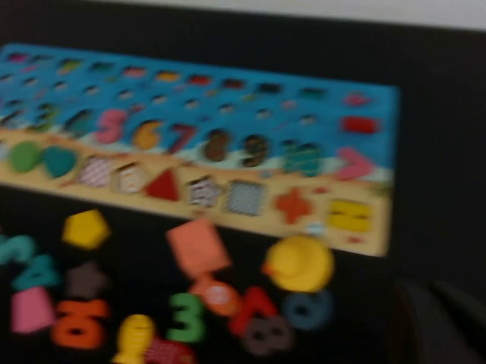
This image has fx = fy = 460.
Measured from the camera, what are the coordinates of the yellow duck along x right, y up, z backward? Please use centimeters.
[4.7, -5.7, -34.6]
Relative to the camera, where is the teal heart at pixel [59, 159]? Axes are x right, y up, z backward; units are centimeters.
[-16.7, 2.6, -43.6]
